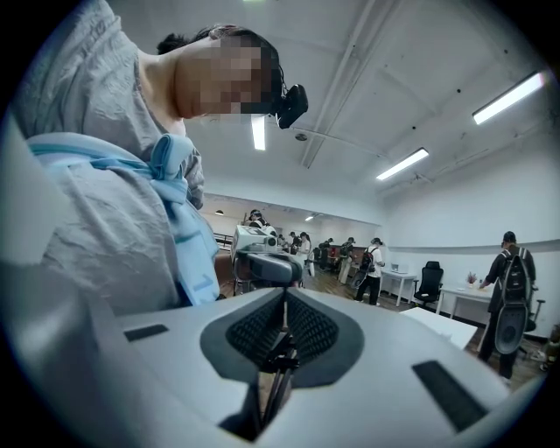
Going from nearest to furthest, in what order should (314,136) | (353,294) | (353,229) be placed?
(314,136) < (353,294) < (353,229)

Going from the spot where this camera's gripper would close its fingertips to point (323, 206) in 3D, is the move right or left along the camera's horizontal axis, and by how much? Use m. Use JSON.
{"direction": "right", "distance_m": 1.066}

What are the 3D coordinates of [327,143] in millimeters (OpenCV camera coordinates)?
(933, -1633, 2465)

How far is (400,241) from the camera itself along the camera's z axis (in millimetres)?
2888

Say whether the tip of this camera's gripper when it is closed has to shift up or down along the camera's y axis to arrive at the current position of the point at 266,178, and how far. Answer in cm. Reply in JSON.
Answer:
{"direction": "up", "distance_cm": 114.2}

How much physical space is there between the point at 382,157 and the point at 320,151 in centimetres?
132.7

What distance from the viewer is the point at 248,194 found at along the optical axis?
328.5 cm

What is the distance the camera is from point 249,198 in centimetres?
328.0

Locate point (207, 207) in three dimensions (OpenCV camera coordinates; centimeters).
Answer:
(-287.4, -50.1, 464.3)

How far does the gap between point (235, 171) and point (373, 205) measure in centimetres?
406.1

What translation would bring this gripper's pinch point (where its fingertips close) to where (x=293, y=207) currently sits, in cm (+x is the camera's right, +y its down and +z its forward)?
(27.2, -38.5, 321.5)

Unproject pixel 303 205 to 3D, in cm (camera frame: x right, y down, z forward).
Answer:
(51.5, -40.4, 335.1)

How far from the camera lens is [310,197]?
3.38 metres

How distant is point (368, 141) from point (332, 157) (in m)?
0.90

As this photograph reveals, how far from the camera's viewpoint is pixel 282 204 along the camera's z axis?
130.26 inches

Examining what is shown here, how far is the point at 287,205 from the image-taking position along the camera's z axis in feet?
10.88

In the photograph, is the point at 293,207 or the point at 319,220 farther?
the point at 319,220

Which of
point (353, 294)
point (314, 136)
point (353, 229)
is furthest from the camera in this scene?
point (353, 229)

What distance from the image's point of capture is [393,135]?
1.75m

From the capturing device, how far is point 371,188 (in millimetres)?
3568

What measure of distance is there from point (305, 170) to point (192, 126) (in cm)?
297.7

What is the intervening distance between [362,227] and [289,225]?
9.228 feet

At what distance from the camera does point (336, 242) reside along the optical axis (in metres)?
5.12

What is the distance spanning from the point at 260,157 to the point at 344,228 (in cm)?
419.5

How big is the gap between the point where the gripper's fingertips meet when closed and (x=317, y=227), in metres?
5.34

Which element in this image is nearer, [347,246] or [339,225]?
[347,246]

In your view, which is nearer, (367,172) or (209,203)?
(367,172)
